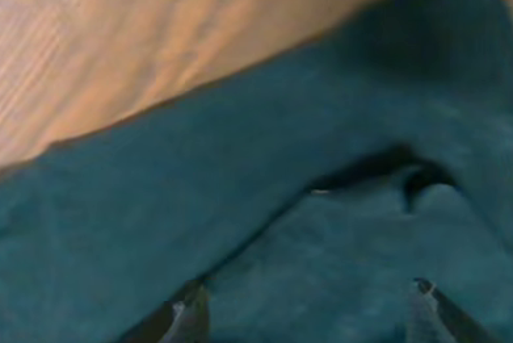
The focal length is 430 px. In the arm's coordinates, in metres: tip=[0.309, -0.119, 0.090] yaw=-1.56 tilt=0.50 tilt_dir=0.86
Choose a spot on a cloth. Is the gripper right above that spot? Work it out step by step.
Cloth: at (347, 172)
Spot straight below the gripper: (395, 214)
Error right in the picture ≈ -0.023 m
Error up in the picture ≈ 0.017 m
Picture right, in the arm's axes = (cos(yaw), sin(yaw)) = (cos(-1.56), sin(-1.56)) = (0.011, -1.000)
Picture up, in the arm's axes = (-sin(yaw), cos(yaw)) = (1.000, 0.011)
Move = error right · picture right + error up · picture up = -0.023 · (0.011, -1.000) + 0.017 · (1.000, 0.011) = (0.017, 0.023) m
Target = tip + move = (0.309, -0.119) + (0.017, 0.023) = (0.326, -0.096) m
Distance to move = √(0.017² + 0.023²) = 0.029 m
Lined up (within 0.02 m)? 0.029 ≥ 0.02, so no
